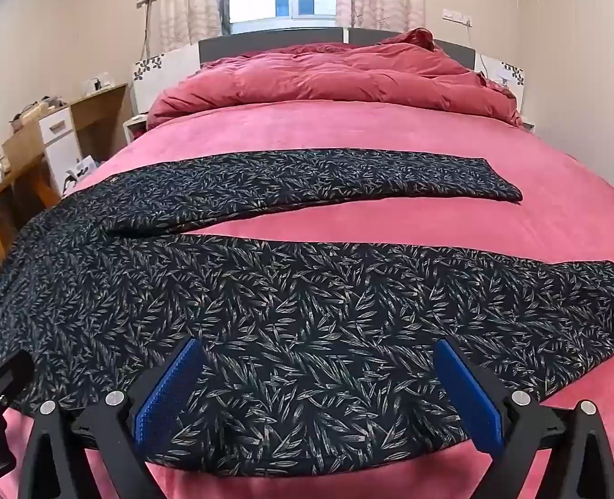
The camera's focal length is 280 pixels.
Tell me how far into the scene the point at <532, 300> sits, measured from the camera. Give it in meters. No need to be exact. Number only.
0.21
What's the z-distance of the point at <389, 304> from the camera? Give it in meters. No need to be exact. Number only.
0.22
Is the point at <218, 74> less than 0.54 metres out from the lens? Write 1 for yes and 0 for no.
0
Camera distance of the point at <467, 149>? Give it in meters. No need to be exact. Number only.
0.55
Distance of the point at <412, 255> from camera < 0.39 metres? Write 1 for yes and 0 for no.
1
